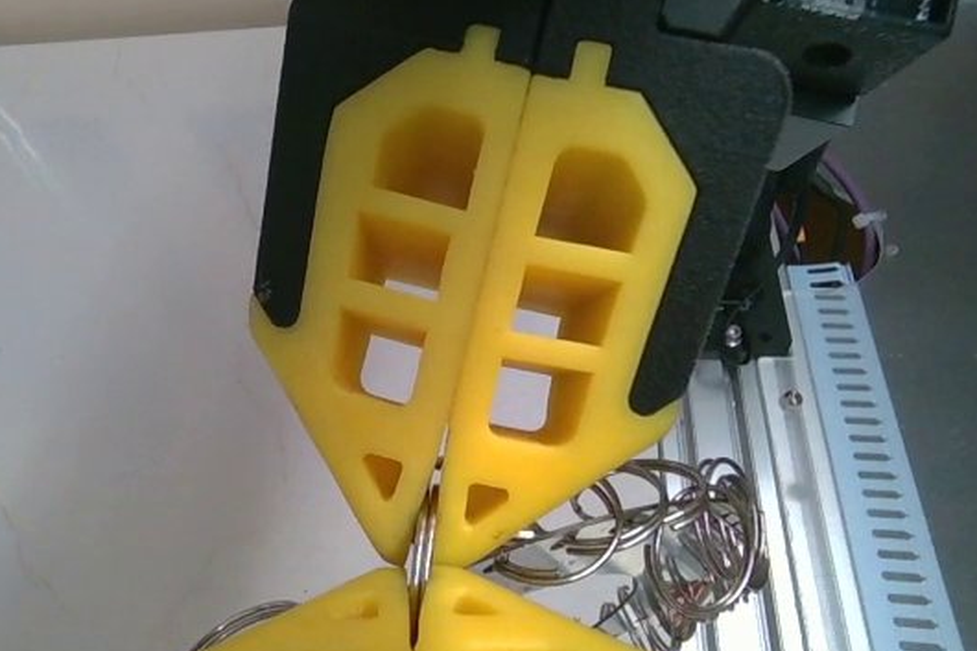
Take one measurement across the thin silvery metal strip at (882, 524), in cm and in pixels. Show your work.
Actual size ~ 4.2 cm
Edges: (843, 534), (922, 515)
Apparent size = sqrt((922 - 843)**2 + (534 - 515)**2) = 81 px
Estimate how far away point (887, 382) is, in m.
0.418
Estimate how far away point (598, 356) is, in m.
0.087
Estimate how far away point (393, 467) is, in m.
0.096
